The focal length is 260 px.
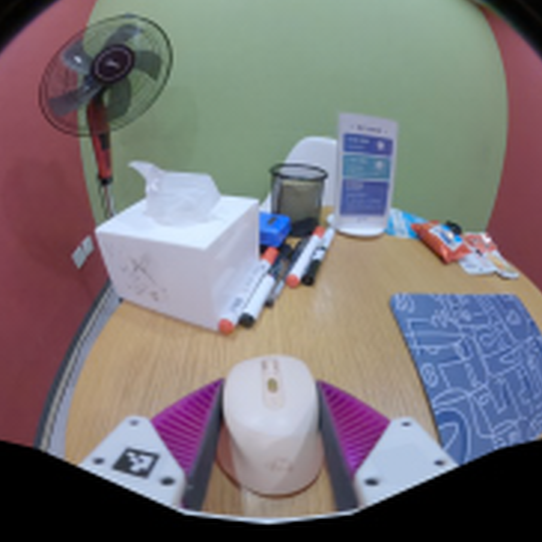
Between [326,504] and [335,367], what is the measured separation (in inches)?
4.81

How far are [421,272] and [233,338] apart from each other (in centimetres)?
28.6

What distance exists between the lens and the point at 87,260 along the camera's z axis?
43.83 inches

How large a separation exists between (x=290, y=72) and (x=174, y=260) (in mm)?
1053

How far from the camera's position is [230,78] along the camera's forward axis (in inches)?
33.54

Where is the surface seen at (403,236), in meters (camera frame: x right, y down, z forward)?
(0.242, -0.066, 0.431)

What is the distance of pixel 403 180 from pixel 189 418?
1.36m

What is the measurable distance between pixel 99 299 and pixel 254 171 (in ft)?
3.49

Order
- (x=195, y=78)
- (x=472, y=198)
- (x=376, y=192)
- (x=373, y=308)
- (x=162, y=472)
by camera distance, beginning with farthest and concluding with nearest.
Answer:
1. (x=472, y=198)
2. (x=195, y=78)
3. (x=376, y=192)
4. (x=373, y=308)
5. (x=162, y=472)

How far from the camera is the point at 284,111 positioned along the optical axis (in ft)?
3.14

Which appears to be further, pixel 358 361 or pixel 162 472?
pixel 358 361

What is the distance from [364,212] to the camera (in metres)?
0.40

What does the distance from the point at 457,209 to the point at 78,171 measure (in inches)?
81.24

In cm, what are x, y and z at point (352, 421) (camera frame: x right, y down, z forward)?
(3.9, 7.0, 10.3)

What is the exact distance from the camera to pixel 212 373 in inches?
8.08

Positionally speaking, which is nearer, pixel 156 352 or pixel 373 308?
pixel 156 352

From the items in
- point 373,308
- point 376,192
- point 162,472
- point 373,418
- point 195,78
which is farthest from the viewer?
point 195,78

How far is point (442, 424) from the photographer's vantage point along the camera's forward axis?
0.15m

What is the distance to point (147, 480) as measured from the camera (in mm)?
54

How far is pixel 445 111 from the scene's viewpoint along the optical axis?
88.7 cm

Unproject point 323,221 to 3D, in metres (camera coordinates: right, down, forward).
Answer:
(0.092, -0.088, 0.451)

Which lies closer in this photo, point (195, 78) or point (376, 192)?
point (376, 192)

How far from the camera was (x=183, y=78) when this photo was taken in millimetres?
826
